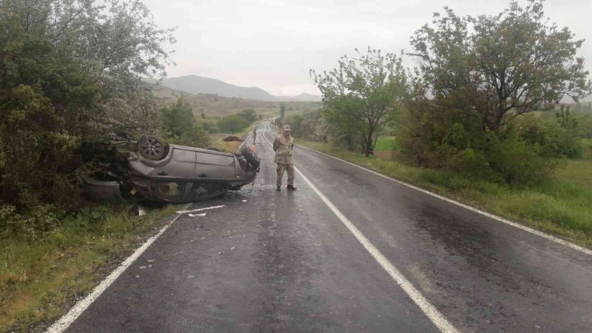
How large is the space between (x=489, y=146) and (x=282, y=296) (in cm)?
950

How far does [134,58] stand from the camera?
33.7 feet

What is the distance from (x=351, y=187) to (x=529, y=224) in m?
5.11

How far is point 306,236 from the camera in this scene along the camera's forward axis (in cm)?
616

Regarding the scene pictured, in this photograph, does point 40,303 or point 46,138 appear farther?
point 46,138

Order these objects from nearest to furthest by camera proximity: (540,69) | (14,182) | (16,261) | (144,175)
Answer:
(16,261) < (14,182) < (144,175) < (540,69)

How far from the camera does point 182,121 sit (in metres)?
21.6

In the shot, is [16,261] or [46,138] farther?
[46,138]

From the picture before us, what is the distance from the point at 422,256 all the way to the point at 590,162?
34310 mm

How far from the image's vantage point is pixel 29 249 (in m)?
5.17

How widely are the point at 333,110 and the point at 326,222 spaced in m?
18.5

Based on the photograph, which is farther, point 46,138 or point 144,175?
point 144,175

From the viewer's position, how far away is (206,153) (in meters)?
8.93

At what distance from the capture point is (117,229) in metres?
6.32

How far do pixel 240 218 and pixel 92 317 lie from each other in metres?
3.92

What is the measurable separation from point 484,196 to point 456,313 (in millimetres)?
6884

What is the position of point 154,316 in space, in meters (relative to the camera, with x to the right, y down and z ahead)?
(-1.35, 1.43, 3.54)

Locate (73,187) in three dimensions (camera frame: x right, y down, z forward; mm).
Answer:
(-3963, 377, 6605)

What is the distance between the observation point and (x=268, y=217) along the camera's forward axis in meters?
7.46

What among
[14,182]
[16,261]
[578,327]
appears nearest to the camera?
[578,327]

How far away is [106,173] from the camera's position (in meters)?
7.59

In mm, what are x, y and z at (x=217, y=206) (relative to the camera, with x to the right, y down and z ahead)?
(-1781, 913, 8391)

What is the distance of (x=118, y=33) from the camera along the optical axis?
9.34 meters
